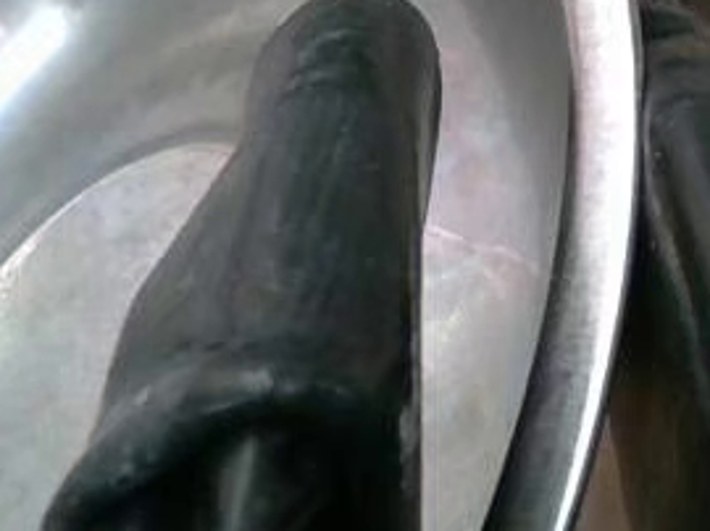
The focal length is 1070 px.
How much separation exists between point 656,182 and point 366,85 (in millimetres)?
22

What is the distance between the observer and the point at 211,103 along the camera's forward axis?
0.183m

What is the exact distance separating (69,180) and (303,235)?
0.485 ft

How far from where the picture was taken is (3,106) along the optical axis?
0.683 feet

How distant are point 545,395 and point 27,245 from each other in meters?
0.154

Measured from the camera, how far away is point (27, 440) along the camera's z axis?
17.8 cm

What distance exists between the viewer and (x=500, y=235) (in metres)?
0.116

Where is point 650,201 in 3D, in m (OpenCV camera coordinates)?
(0.019, -0.004, 0.068)

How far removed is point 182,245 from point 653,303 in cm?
3.0

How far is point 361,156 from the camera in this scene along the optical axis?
6.8cm

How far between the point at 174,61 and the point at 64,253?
3.9 centimetres

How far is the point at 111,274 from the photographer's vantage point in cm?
18.4

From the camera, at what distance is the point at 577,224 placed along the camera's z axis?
69 mm

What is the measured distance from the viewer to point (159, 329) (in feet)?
0.208

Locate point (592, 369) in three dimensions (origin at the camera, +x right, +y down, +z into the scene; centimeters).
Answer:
(1.5, 0.6, 6.5)

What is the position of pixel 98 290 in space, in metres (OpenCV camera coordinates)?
(-0.043, 0.004, 0.184)

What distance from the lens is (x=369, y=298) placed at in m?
0.061
